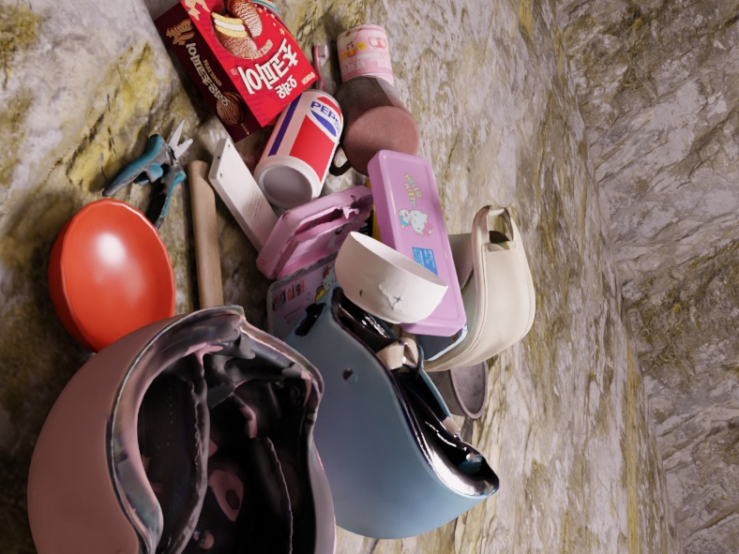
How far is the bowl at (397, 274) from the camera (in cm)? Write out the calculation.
Edges: (337, 254), (437, 307)
Real span ≈ 10.4 cm
Apparent span = sqrt((437 - 337)^2 + (307 - 254)^2) = 113 px
Focal length ≈ 860 px
Depth = focal length * real span / apparent span = 860 * 10.4 / 113 = 79.2 cm
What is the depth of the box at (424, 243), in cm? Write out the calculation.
Edges: (388, 150), (437, 357)
Real span ≈ 22.9 cm
Apparent span = sqrt((437 - 388)^2 + (357 - 150)^2) = 213 px
Depth = focal length * real span / apparent span = 860 * 22.9 / 213 = 92.5 cm
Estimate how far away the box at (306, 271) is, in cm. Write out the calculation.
Edges: (371, 191), (267, 331)
Real span ≈ 18.4 cm
Apparent span = sqrt((371 - 267)^2 + (331 - 191)^2) = 174 px
Depth = focal length * real span / apparent span = 860 * 18.4 / 174 = 90.9 cm
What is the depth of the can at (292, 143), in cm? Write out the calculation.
Edges: (327, 93), (275, 208)
Real span ≈ 13.4 cm
Apparent span = sqrt((327 - 275)^2 + (208 - 93)^2) = 126 px
Depth = focal length * real span / apparent span = 860 * 13.4 / 126 = 91.5 cm
